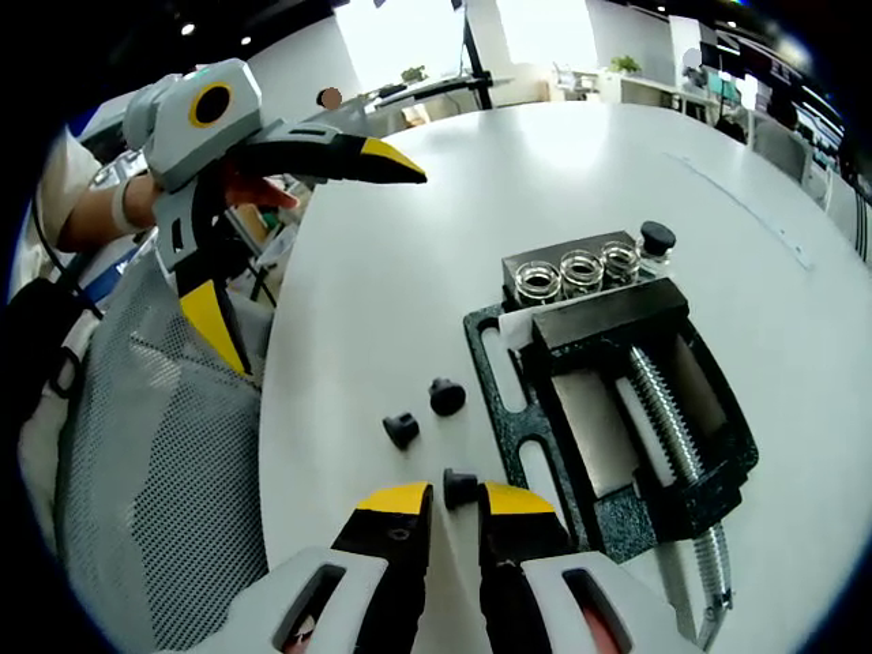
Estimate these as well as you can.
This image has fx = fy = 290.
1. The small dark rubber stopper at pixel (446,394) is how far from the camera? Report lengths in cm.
14.4 centimeters
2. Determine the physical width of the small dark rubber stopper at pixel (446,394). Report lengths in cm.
1.8 centimeters
